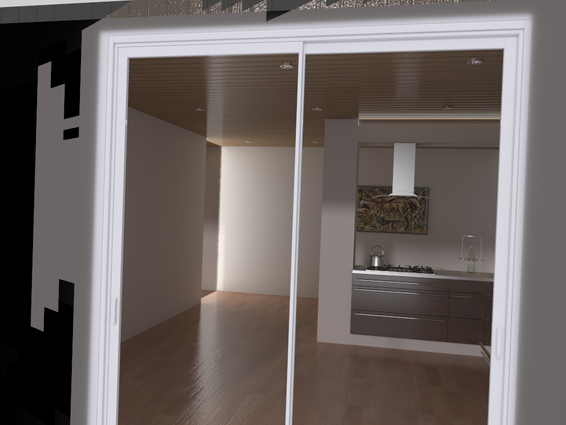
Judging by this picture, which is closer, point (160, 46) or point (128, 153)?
point (160, 46)

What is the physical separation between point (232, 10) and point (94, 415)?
2.49 metres

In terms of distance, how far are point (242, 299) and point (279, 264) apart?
100cm

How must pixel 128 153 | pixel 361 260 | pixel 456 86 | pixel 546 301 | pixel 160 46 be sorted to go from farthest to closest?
pixel 361 260
pixel 128 153
pixel 456 86
pixel 160 46
pixel 546 301

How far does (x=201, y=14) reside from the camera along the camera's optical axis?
2887mm

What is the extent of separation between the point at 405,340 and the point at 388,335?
0.22 meters

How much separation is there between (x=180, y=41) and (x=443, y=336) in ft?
14.7

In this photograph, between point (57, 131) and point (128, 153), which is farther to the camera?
point (128, 153)

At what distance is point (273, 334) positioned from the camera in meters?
6.52

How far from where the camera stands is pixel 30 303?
123 inches

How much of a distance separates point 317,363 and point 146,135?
3.38 metres

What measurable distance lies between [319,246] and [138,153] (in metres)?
4.11

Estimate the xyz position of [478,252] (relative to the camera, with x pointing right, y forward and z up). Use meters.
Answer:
(3.29, 8.65, -0.67)

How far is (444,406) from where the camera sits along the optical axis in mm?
4323

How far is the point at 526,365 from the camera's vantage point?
101 inches

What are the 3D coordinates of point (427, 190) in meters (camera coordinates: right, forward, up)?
(2.47, 8.79, 0.38)

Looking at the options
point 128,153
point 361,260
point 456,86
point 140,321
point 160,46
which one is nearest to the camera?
point 160,46

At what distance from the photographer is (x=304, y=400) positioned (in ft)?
14.2

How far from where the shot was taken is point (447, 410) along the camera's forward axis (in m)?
4.24

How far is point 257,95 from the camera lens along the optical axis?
16.4ft

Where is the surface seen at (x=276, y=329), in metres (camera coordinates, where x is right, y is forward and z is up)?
(-0.08, 6.76, -1.55)

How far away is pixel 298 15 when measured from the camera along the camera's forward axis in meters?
2.77
